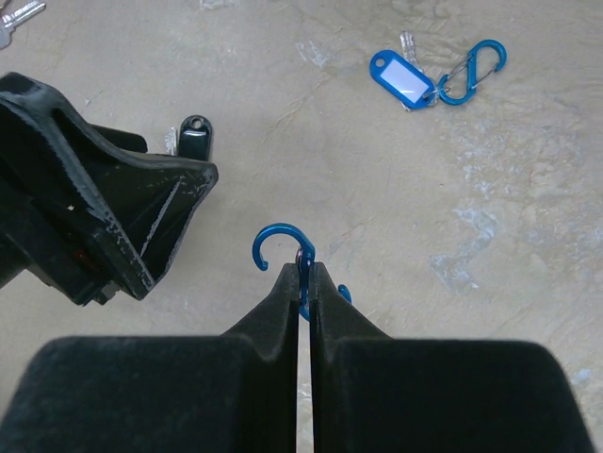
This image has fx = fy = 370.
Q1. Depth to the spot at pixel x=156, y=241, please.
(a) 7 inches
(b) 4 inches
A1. a

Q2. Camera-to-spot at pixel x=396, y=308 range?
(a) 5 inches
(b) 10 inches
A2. b

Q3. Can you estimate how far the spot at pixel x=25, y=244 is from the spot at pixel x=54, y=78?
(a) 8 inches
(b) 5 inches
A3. a

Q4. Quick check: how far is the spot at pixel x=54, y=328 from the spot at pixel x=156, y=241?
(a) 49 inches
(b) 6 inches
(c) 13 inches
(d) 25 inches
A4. b

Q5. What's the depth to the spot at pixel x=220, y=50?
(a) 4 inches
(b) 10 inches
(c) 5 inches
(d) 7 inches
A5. b

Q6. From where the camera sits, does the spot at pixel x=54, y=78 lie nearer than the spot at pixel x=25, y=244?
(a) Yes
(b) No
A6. b

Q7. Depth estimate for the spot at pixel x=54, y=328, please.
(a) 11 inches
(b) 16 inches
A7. a

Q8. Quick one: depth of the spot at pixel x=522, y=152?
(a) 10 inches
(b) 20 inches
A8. a

